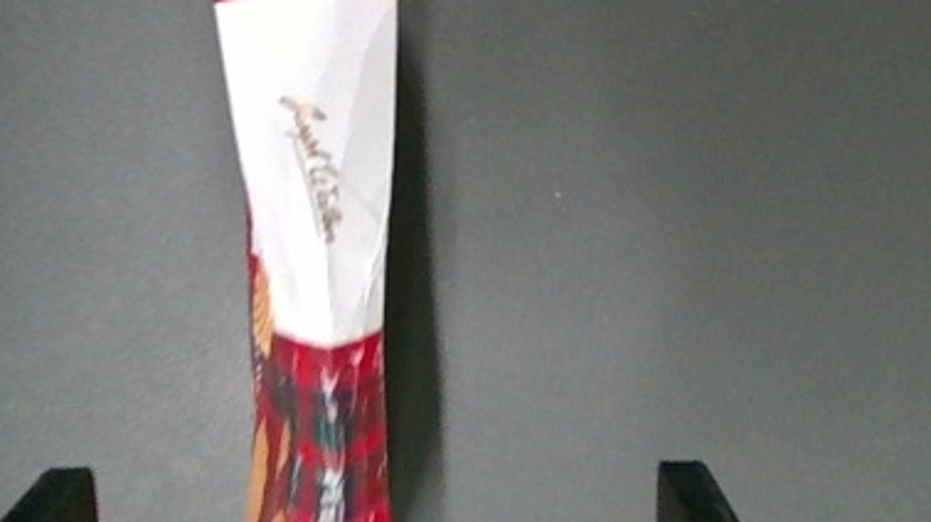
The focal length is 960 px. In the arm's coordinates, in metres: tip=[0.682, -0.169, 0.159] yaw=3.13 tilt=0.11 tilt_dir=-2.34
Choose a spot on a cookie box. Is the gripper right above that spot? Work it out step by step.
Cookie box: at (311, 375)
Going straight down, the gripper lands at: (368, 398)
Gap right in the image ~ -0.012 m
Gap up in the image ~ 0.006 m
Image right, in the arm's axes = (cos(yaw), sin(yaw)) = (cos(3.13), sin(3.13)) = (-1.000, 0.012)
Image up, in the arm's axes = (-sin(yaw), cos(yaw)) = (-0.012, -1.000)
Move = gap right * image right + gap up * image up = -0.012 * (-1.000, 0.012) + 0.006 * (-0.012, -1.000) = (0.012, -0.006) m
Target = tip + move = (0.682, -0.169) + (0.012, -0.006) = (0.694, -0.175) m
Length of the move = sqrt(0.012**2 + (-0.006)**2) = 0.013 m
Lined up (within 0.02 m)? 0.013 < 0.02, so yes
